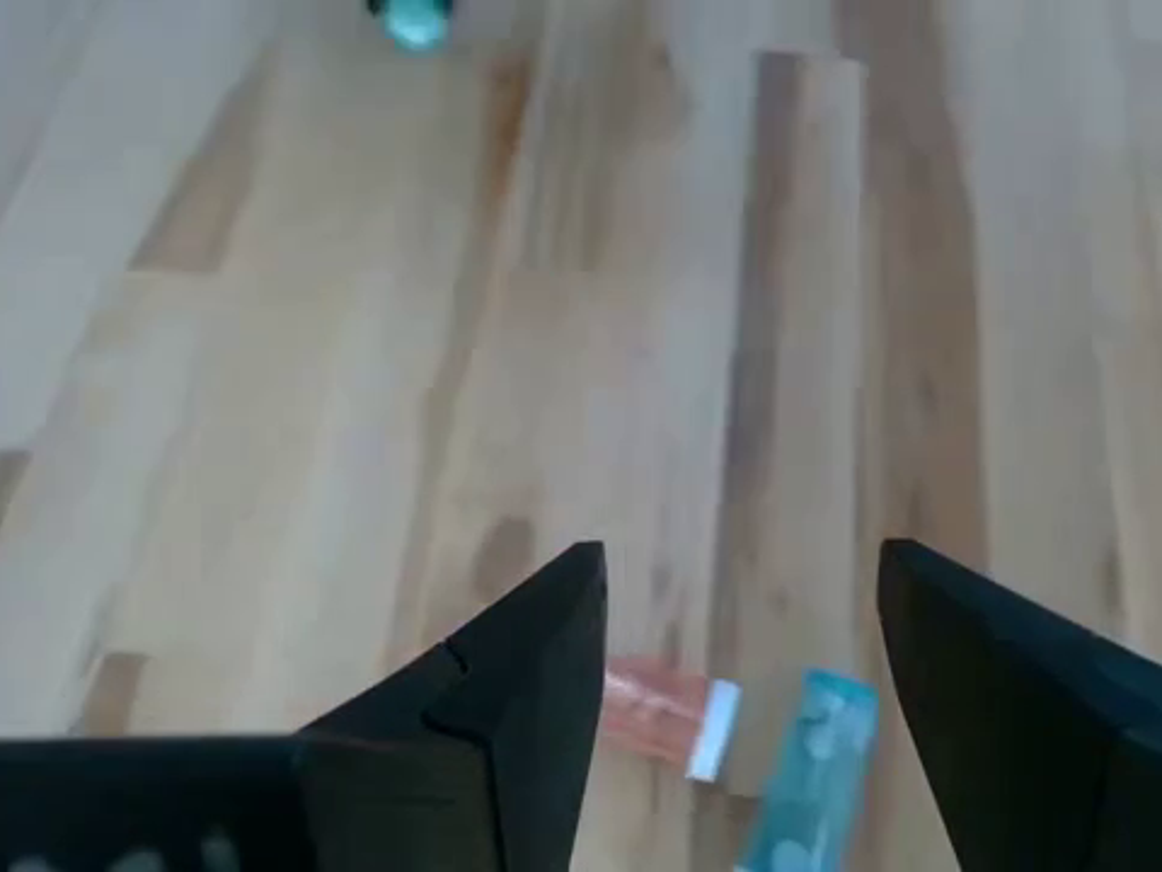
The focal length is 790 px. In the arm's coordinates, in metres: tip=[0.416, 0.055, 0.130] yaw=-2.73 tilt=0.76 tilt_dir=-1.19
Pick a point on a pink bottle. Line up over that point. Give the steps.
Pink bottle: at (662, 718)
Where the gripper would land: (704, 675)
Error right in the image ≈ -0.013 m
Error up in the image ≈ -0.012 m
Image right, in the arm's axes = (cos(yaw), sin(yaw)) = (cos(-2.73), sin(-2.73)) = (-0.916, -0.400)
Image up, in the arm's axes = (-sin(yaw), cos(yaw)) = (0.400, -0.916)
Move = error right × image right + error up × image up = -0.013 × (-0.916, -0.400) + (-0.012) × (0.400, -0.916) = (0.007, 0.016) m
Goal = tip + move = (0.416, 0.055) + (0.007, 0.016) = (0.423, 0.071) m
Length of the move = √(0.007² + 0.016²) = 0.017 m
Lined up before the move (within 0.02 m)? 0.017 < 0.02, so yes
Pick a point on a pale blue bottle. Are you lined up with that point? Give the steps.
Pale blue bottle: at (809, 764)
Where the gripper would land: (704, 675)
Error right in the image ≈ 0.028 m
Error up in the image ≈ -0.024 m
Image right, in the arm's axes = (cos(yaw), sin(yaw)) = (cos(-2.73), sin(-2.73)) = (-0.916, -0.400)
Image up, in the arm's axes = (-sin(yaw), cos(yaw)) = (0.400, -0.916)
Move = error right × image right + error up × image up = 0.028 × (-0.916, -0.400) + (-0.024) × (0.400, -0.916) = (-0.035, 0.011) m
Goal = tip + move = (0.416, 0.055) + (-0.035, 0.011) = (0.381, 0.066) m
Length of the move = √((-0.035)² + 0.011²) = 0.037 m
Lined up (within 0.02 m)? 0.037 ≥ 0.02, so no
